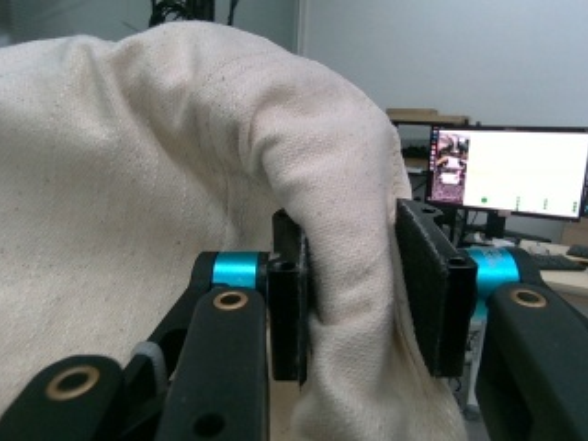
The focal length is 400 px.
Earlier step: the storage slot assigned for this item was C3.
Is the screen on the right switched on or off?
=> Switched on
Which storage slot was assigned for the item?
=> Slot C3
Which one is more in the foreground, the spot at (x=373, y=21) or the spot at (x=175, y=182)?
=> The spot at (x=175, y=182)
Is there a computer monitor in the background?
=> Yes, there is a monitor on the right side.
How far is the spot at (x=430, y=155) from me, looking through this camera?
=> 1.77 m
In terms of depth, which comes first from the camera: the spot at (x=495, y=221) or the spot at (x=355, y=359)?
=> The spot at (x=355, y=359)
Which object has the greater depth, the spot at (x=495, y=223) or the cloth seen at (x=107, y=184)?
=> The spot at (x=495, y=223)
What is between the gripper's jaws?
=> A fold of cream-coloured fabric
